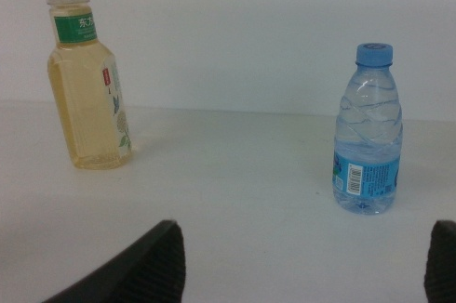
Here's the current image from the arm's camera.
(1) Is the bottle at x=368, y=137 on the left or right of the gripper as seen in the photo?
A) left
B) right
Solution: B
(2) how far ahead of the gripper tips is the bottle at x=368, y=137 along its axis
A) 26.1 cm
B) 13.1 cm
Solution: A
